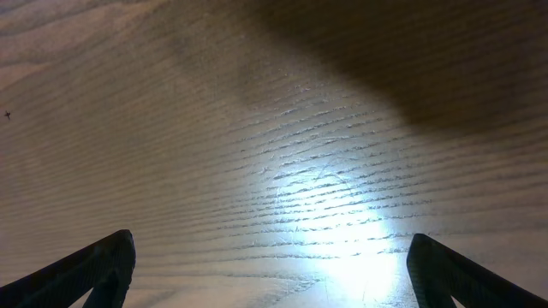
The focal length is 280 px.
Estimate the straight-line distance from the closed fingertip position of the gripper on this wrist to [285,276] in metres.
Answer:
0.10

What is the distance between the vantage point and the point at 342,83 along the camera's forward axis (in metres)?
0.14

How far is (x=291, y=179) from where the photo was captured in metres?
0.16

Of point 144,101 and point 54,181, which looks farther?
point 54,181

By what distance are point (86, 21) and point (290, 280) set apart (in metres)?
0.20

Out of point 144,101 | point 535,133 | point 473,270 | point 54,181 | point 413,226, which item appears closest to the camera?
point 473,270

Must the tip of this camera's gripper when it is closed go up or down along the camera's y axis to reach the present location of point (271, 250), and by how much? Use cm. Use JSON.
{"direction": "down", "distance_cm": 2.7}

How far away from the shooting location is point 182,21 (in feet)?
0.48

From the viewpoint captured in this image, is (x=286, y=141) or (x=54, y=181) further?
(x=54, y=181)

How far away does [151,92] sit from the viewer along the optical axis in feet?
0.54

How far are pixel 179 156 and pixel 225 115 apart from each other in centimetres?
4.3

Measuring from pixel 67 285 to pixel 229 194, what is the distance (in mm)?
108

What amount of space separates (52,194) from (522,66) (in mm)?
301

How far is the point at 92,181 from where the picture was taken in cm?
19.9

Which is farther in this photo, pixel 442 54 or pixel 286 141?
pixel 286 141

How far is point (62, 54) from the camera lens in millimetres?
173

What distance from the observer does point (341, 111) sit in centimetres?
13.9

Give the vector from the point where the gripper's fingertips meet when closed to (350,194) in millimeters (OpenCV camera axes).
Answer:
(43, -12, 56)

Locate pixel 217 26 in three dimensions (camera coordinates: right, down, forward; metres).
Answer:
(-0.028, -0.065, 0.143)

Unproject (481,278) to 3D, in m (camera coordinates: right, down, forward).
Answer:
(0.050, 0.030, 0.065)

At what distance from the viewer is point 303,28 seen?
0.435 ft

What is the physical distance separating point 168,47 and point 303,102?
0.08 m

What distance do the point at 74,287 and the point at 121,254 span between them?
2.0 cm

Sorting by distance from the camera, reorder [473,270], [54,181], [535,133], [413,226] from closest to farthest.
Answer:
[473,270], [535,133], [413,226], [54,181]

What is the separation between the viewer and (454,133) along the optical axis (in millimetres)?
128

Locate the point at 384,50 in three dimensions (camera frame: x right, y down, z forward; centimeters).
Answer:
(5.2, -4.7, 12.6)

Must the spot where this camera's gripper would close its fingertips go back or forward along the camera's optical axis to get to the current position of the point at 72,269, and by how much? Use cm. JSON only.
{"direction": "back", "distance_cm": 2.4}
